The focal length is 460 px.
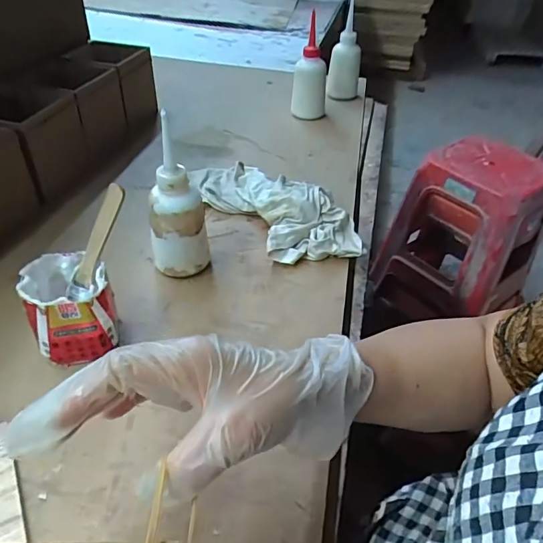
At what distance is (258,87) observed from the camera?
3.283 feet

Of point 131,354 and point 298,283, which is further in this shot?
point 298,283

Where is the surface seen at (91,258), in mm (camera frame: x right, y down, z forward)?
(-158, -11, 403)

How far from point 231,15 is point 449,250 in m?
1.19

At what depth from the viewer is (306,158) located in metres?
0.74

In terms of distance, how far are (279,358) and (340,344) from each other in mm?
55

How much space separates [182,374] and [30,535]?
0.579ft

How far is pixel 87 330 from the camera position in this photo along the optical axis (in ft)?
1.27

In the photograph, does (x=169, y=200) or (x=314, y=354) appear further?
(x=169, y=200)

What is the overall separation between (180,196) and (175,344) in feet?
0.78

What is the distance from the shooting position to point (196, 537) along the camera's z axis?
0.31m

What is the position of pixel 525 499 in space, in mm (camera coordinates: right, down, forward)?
(108, 97, 195)

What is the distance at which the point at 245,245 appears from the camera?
55.5 cm

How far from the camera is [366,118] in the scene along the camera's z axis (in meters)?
0.88

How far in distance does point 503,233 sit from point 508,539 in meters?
1.03

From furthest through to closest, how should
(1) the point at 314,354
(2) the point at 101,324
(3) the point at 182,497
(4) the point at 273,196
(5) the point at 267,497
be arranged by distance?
(4) the point at 273,196
(2) the point at 101,324
(5) the point at 267,497
(1) the point at 314,354
(3) the point at 182,497

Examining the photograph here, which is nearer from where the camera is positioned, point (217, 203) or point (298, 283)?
point (298, 283)

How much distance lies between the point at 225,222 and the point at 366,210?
20.8 centimetres

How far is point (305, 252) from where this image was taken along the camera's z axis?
1.748 feet

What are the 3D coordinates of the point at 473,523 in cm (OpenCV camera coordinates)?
(9.7, 12.1, 21.9)

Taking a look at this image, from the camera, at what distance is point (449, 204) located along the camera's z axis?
117.9 centimetres

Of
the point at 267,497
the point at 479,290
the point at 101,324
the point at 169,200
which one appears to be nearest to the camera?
the point at 267,497

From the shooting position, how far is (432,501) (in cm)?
36.9
